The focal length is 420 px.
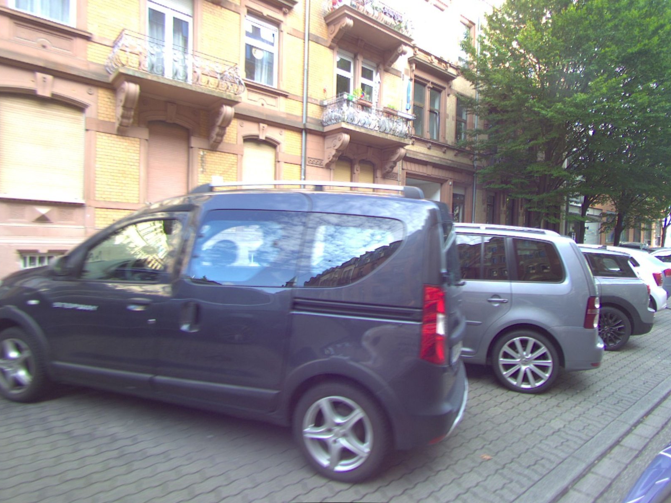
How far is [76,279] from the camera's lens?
10.6 ft

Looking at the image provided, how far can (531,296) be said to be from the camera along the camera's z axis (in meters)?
4.18

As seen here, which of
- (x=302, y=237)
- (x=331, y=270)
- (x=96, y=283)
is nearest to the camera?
(x=302, y=237)

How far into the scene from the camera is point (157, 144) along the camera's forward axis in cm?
1094

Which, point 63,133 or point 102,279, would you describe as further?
point 63,133

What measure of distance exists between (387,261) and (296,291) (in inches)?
76.6

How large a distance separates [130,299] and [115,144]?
8.58 metres

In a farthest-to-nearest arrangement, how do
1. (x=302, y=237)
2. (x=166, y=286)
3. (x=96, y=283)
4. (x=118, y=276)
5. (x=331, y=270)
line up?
(x=331, y=270) > (x=118, y=276) > (x=96, y=283) > (x=166, y=286) > (x=302, y=237)

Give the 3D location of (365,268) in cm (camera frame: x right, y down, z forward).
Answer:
(18, 10, 255)

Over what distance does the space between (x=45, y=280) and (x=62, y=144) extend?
7827 millimetres

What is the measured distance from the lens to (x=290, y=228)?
2682mm

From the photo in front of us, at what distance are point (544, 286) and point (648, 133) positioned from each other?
17.0 meters

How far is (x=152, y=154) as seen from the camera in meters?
10.8

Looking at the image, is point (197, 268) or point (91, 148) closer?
point (197, 268)

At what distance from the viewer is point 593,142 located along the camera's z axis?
15.3 metres

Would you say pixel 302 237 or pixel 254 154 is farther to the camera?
pixel 254 154

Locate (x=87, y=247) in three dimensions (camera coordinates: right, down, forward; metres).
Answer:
(-1.95, -0.03, 3.28)

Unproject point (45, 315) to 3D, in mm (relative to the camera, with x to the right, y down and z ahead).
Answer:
(-2269, 477, 3283)

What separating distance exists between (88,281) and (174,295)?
87 centimetres

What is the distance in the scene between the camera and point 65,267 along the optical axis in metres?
3.10

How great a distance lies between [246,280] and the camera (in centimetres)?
268

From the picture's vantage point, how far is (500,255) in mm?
4329

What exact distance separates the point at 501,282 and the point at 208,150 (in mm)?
9534
